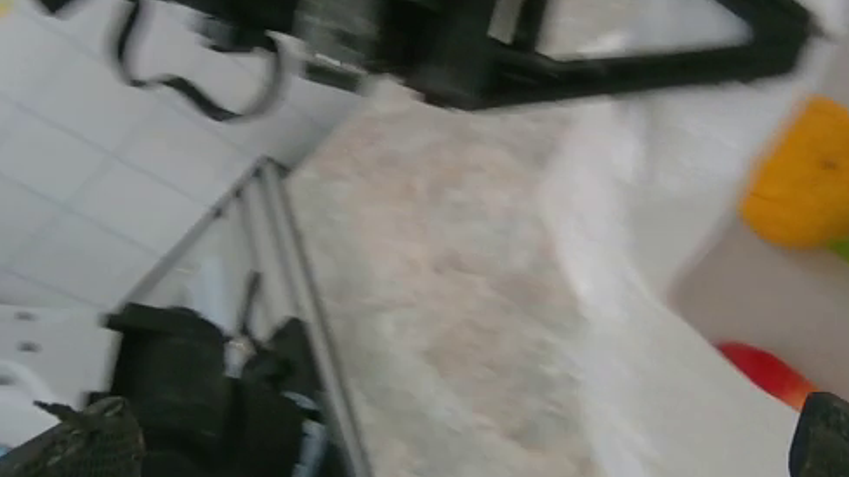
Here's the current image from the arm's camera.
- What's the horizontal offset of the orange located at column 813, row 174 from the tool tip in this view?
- 14.9 centimeters right.
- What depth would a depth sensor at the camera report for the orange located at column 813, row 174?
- Roughly 28.6 centimeters.
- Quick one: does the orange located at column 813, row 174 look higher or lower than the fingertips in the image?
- Higher.
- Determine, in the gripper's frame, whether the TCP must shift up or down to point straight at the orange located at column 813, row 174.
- Down.
